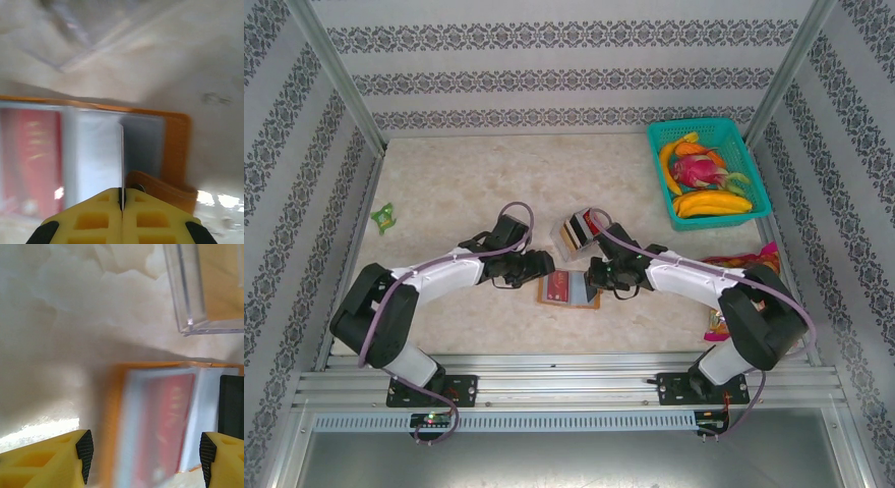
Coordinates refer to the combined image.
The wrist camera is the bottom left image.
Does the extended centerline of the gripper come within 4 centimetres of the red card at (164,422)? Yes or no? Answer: yes
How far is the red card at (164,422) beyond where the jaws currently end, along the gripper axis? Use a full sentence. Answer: The fingertips would draw level with the red card at (164,422) after a forward move of 4.1 centimetres.
